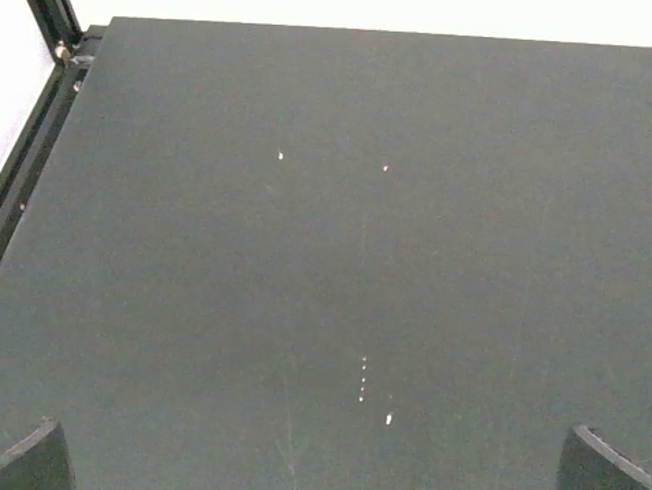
- delta depth pixel (330, 77) vs pixel (532, 437), in centimetres? No need to be exact. Just the number.
= 18
- Not the pixel distance, the real one: how far is pixel (43, 482) from pixel (330, 77), in centimetres? No need to be exact. Just the number.
= 46
- How far away does pixel (12, 457) sit from the point where this was shot, in centimetres? No need to be exact. Just the number.
= 7
- How much distance separates the camera from pixel (140, 452), in centimetres? No need to be exact. Just the number.
= 31
- What's the range from the camera to pixel (498, 456), in centimetres? No need to be exact. Just the number.
= 31
- Is the camera more than 4.5 centimetres away from pixel (43, 482)? Answer yes or no.
= Yes.
- What depth does the camera see pixel (302, 393) at, in centimetres? No need to be exact. Just the number.
= 33
- If you stretched a string from pixel (140, 452) straight to pixel (532, 437), how long would it be, in centimetres? No need to be exact. Just the number.
= 23
